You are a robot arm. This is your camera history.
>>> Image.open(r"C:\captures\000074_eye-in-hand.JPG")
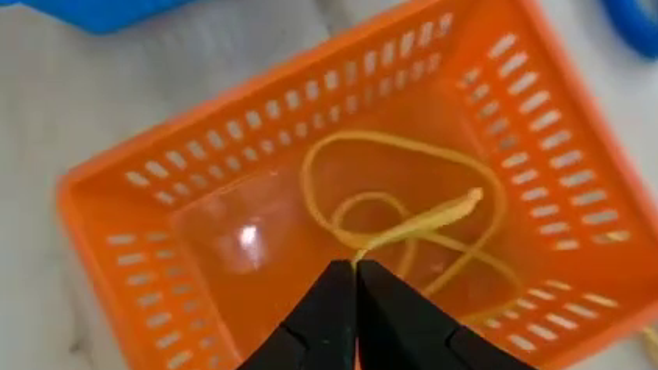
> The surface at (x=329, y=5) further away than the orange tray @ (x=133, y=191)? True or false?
True.
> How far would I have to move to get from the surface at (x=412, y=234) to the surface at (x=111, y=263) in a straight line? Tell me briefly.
About 108 mm, straight-line.
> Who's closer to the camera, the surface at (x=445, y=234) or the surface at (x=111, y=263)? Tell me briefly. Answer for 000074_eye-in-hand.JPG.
Going with the surface at (x=111, y=263).
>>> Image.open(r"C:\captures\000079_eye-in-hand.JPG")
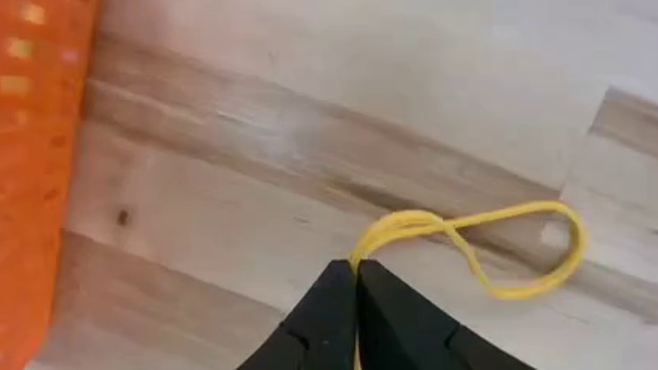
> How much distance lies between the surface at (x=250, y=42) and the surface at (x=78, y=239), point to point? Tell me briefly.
Around 76 mm, point to point.
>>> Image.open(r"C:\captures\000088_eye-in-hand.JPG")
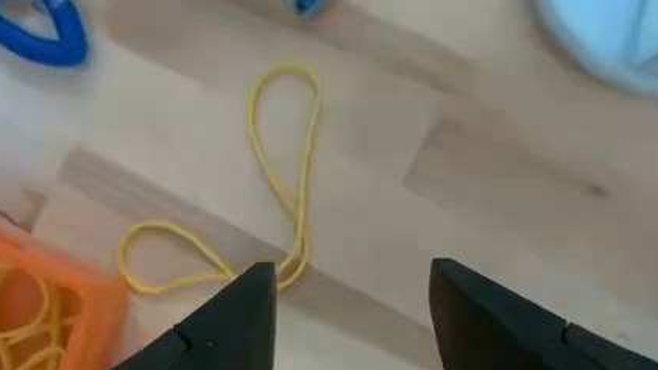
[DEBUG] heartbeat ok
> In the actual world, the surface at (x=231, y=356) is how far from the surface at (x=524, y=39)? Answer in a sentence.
The distance is about 181 mm.
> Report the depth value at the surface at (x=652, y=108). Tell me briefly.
198 mm.
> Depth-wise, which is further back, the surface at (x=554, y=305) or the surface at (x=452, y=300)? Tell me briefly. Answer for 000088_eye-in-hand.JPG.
the surface at (x=554, y=305)
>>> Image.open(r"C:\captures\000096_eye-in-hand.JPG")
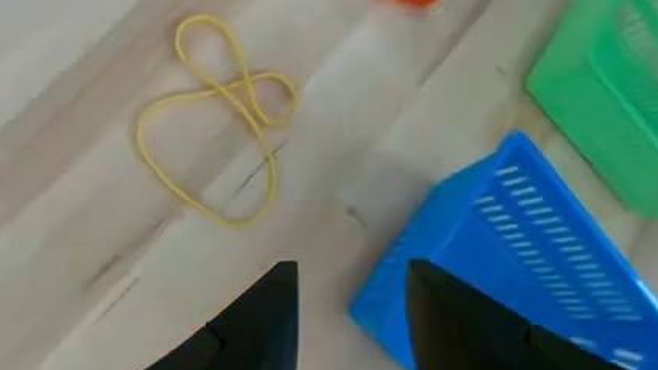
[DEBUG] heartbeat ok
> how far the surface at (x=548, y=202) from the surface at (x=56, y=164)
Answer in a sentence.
I'd say 217 mm.
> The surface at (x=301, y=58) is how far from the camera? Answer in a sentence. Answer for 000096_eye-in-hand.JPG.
Its depth is about 248 mm.
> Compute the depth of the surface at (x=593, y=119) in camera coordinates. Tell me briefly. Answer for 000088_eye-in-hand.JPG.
Estimated at 199 mm.
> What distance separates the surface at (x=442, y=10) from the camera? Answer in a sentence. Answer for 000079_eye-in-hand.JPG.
Its depth is about 132 mm.
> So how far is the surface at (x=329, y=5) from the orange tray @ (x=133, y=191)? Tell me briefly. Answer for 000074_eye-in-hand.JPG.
About 112 mm, straight-line.
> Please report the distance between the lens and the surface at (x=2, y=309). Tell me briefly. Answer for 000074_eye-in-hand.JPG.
195 mm.
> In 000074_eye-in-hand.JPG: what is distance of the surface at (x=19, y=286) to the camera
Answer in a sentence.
I'd say 196 mm.
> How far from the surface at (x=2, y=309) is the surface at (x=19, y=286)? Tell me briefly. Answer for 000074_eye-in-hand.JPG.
Roughly 11 mm.
